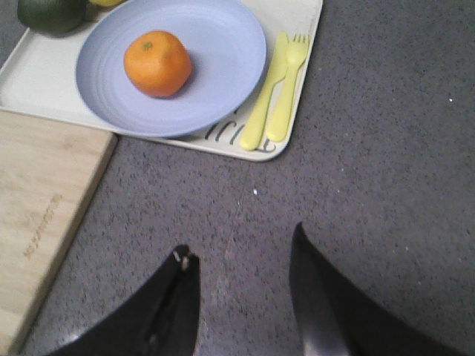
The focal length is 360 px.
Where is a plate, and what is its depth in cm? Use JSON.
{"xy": [220, 33], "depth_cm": 47.0}
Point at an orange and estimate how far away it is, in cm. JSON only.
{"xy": [157, 62], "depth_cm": 38.2}
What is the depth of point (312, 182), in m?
0.37
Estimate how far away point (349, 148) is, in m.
0.39
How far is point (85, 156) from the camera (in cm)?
40.0
